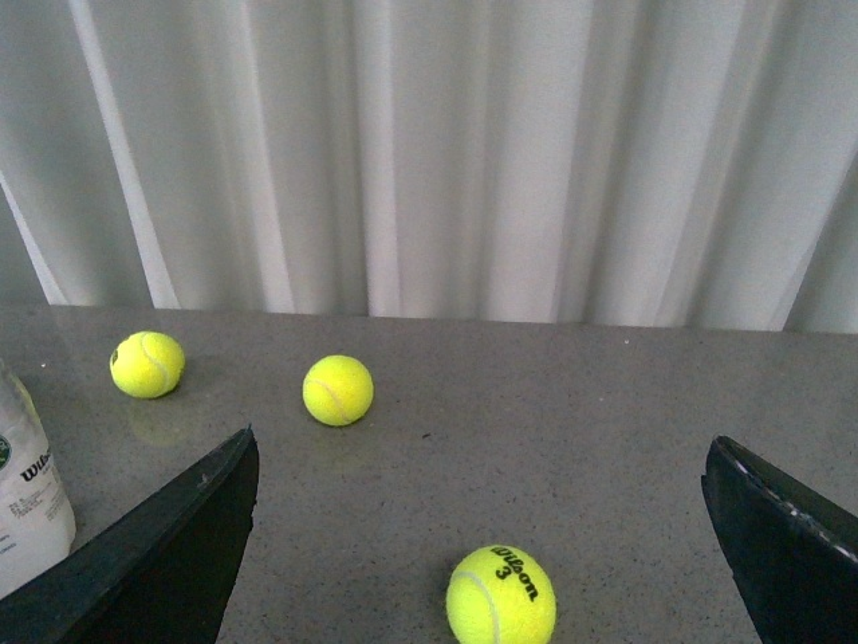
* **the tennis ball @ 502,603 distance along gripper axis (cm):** 11.1
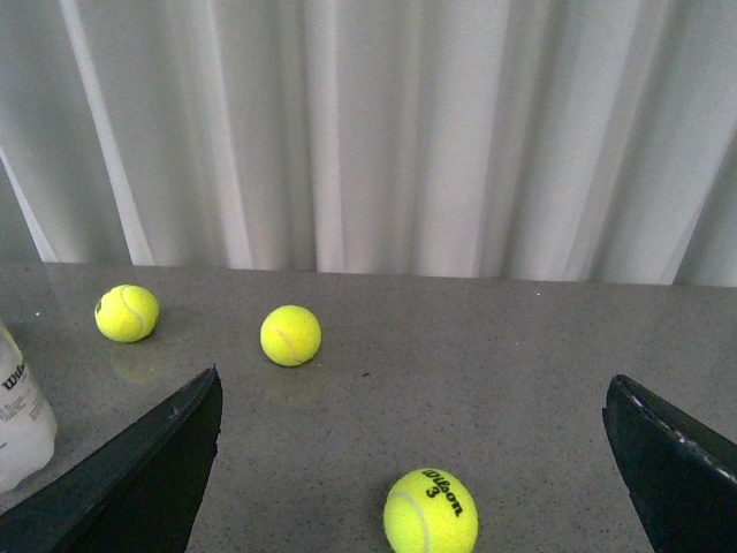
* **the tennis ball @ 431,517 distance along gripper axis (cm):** 11.1
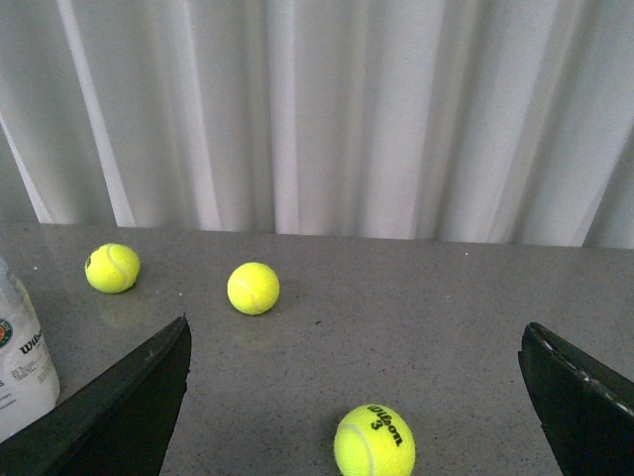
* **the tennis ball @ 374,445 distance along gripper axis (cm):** 11.0
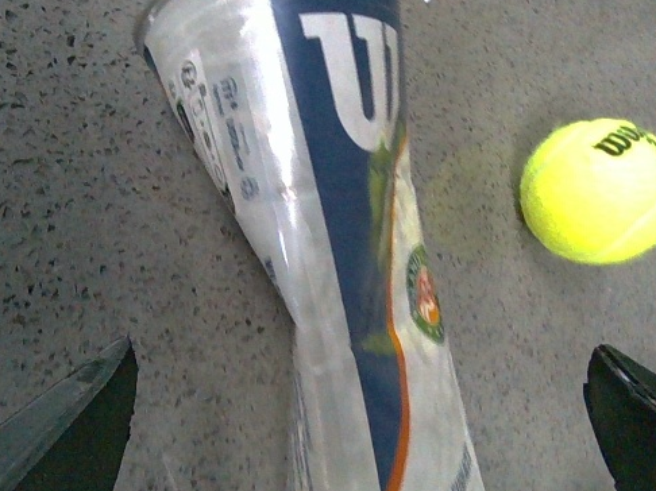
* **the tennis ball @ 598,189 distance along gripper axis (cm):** 12.7
